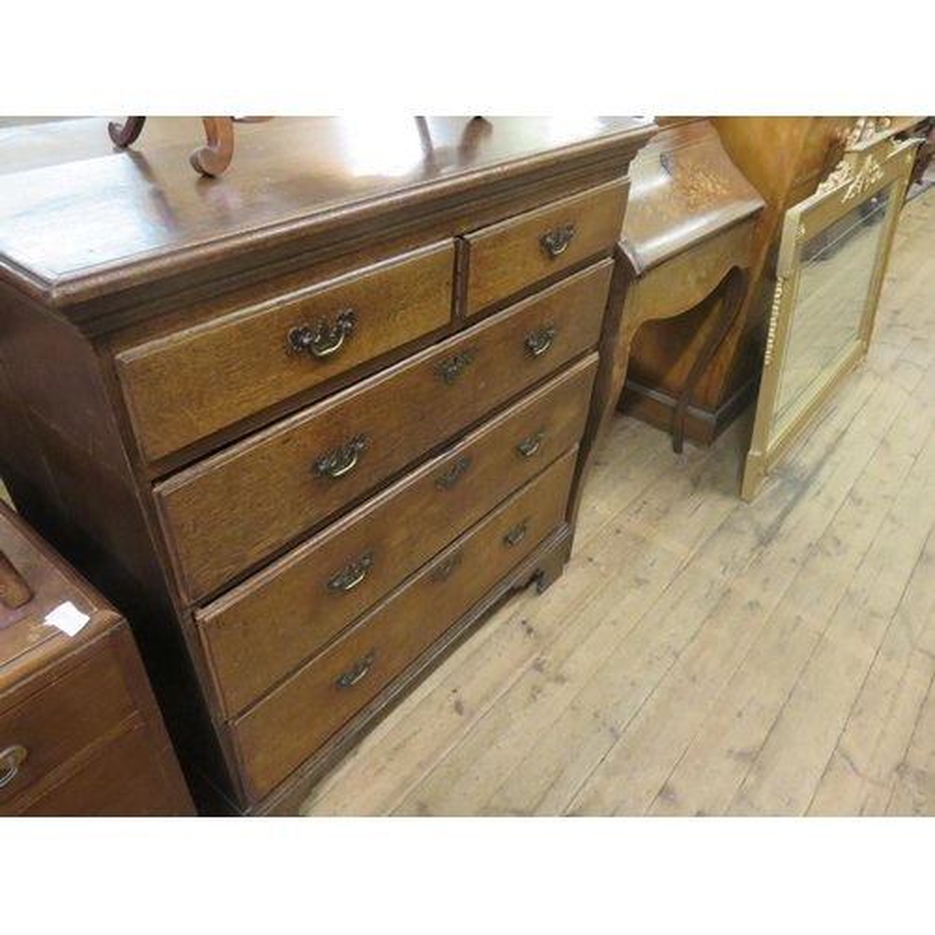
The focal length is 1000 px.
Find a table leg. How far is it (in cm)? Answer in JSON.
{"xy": [709, 350], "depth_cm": 269.7}
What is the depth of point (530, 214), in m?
1.699
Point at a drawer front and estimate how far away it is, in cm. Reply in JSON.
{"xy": [369, 432], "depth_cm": 162.9}
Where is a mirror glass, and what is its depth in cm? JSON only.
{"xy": [829, 300], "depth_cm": 286.0}
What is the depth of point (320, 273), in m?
1.467
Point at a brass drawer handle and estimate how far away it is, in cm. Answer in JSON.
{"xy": [322, 335], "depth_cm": 149.3}
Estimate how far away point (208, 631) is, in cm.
155.8
